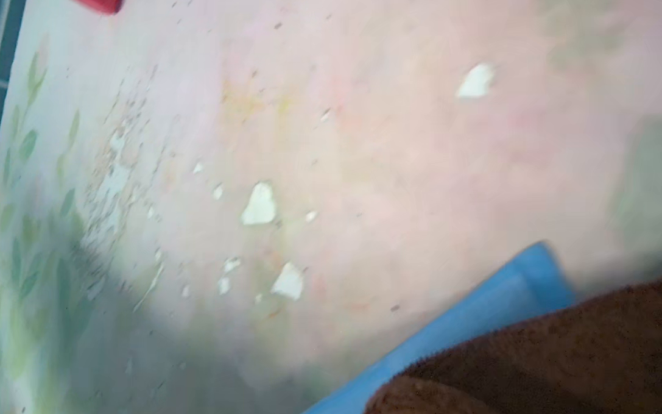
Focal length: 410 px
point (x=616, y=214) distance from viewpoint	0.090 meters
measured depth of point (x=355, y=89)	0.151 meters
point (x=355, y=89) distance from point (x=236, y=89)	0.076 meters
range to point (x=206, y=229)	0.205 meters
